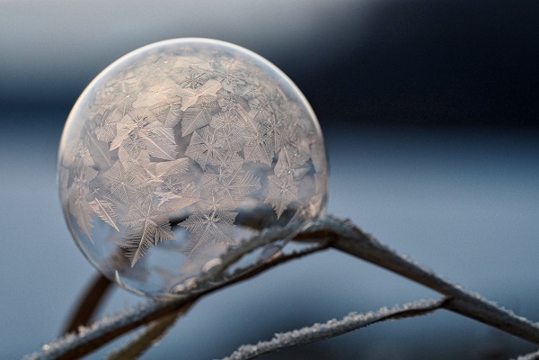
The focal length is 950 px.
the translucent sphere width estimate: 3 cm.
